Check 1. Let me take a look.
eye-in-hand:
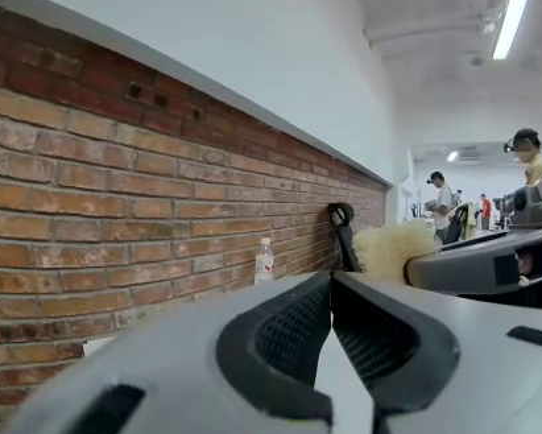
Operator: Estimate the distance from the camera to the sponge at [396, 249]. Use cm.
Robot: approx. 12.8 cm
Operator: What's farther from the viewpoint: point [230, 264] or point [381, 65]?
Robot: point [381, 65]
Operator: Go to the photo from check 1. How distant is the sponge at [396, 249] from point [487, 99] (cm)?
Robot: approx. 384.4 cm
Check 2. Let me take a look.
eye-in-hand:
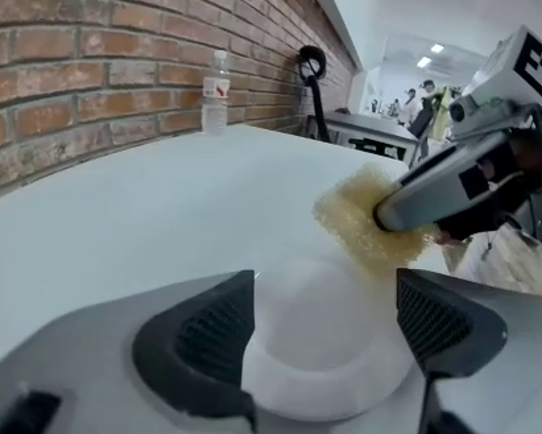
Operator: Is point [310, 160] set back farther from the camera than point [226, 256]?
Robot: yes
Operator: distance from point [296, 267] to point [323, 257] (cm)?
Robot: approx. 3.0 cm
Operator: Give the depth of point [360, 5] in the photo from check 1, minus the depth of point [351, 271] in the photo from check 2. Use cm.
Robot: 98.6 cm
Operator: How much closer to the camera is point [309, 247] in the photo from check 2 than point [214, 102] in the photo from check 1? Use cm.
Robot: 40.3 cm
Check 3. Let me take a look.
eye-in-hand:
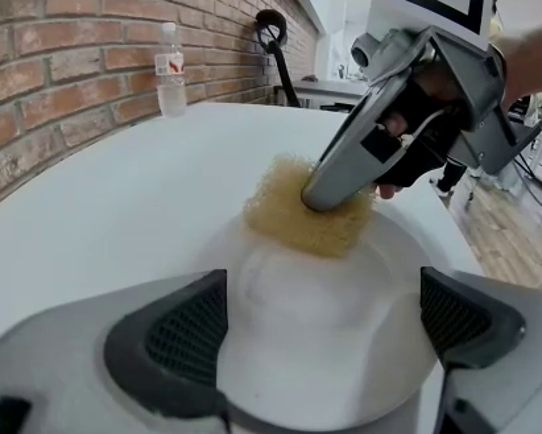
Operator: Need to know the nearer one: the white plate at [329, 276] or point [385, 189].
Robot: the white plate at [329, 276]
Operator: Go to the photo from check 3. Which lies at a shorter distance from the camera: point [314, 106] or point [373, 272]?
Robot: point [373, 272]
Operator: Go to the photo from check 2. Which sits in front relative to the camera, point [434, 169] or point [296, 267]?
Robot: point [434, 169]
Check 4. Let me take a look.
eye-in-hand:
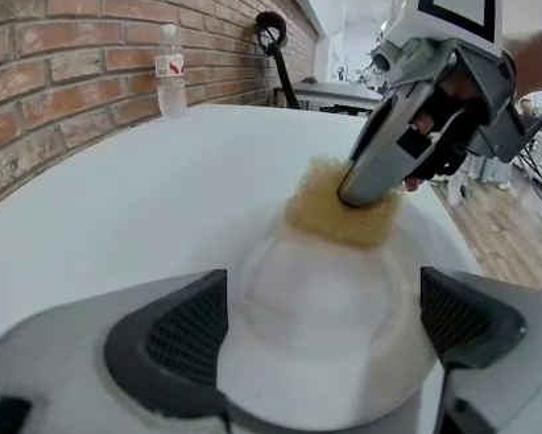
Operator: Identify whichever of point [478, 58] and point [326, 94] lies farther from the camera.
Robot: point [326, 94]
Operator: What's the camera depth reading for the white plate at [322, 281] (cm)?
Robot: approx. 12.4 cm
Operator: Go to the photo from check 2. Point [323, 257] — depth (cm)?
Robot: approx. 19.4 cm
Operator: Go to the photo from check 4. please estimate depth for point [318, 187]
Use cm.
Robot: approx. 15.0 cm
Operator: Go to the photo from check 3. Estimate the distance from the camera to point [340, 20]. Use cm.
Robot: approx. 191.9 cm
